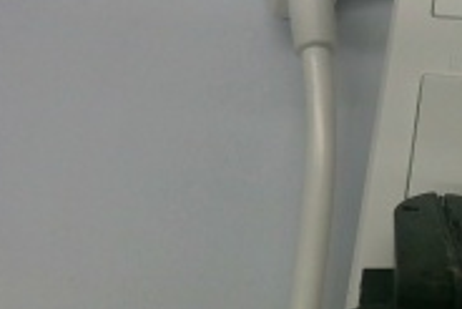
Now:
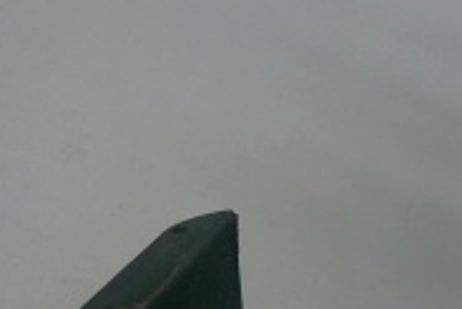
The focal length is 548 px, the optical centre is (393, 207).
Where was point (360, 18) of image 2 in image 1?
[20, 140]
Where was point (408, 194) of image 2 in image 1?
out of view
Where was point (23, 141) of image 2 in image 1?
out of view
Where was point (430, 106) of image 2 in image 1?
[138, 242]
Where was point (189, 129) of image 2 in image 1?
out of view
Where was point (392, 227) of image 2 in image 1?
out of view
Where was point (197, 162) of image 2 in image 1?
out of view
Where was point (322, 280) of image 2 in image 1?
out of view
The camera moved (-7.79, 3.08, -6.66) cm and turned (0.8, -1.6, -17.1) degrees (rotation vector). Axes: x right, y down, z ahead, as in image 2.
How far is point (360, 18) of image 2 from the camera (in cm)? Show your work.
Same point in image 1: (20, 140)
Lens distortion: small
Without the rotation = (20, 140) rotated by (-0.8, 1.6, 17.1) degrees = (77, 47)
Shift in x = 77 − 360 = -283 px
Pixels from centre = 77 − 393 = -316 px
Depth = (focal length × move right − pixels from centre × move ahead) / shift = (548 × (-7.79) − (-316) × (-6.66)) / (-283) = (-4268.92 − 2104.56) / (-283) = -6373.48 / (-283) = 22.5 cm
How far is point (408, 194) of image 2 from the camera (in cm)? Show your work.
Same point in image 1: out of view, so can't triangulate
Estimated depth ≈ 20.4 cm
